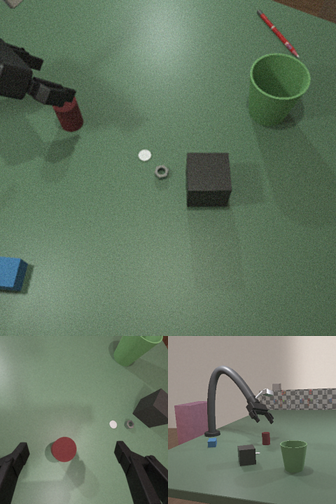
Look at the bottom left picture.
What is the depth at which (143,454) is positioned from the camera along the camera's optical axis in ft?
0.907

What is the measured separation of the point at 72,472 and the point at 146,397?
26.2 centimetres

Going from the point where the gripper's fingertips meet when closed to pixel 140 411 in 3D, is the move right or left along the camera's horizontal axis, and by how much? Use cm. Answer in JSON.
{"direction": "right", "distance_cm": 15.0}

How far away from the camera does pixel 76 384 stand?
265 millimetres

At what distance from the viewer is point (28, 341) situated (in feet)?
0.825

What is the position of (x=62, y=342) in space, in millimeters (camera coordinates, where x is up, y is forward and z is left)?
(207, 284, 58)

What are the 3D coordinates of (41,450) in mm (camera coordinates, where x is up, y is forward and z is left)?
(-58, 201, 83)

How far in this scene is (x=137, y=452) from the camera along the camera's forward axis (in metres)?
0.273

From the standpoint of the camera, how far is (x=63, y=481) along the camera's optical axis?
0.200m

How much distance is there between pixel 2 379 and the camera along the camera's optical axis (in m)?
0.209

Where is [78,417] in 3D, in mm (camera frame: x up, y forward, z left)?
(7, 244, 14)

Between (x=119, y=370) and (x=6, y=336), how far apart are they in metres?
0.303

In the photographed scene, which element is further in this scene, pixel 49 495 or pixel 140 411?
pixel 140 411

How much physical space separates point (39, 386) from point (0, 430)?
118 millimetres

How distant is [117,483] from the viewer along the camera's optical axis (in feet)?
0.773

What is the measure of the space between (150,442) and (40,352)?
35.5 centimetres

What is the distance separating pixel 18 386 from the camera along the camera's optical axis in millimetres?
216

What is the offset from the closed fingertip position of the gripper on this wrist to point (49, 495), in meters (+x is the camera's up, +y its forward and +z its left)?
(-0.104, 0.069, 0.049)

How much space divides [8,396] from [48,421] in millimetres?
94

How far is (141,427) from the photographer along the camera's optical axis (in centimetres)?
29.6

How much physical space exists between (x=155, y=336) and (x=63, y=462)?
0.377 m
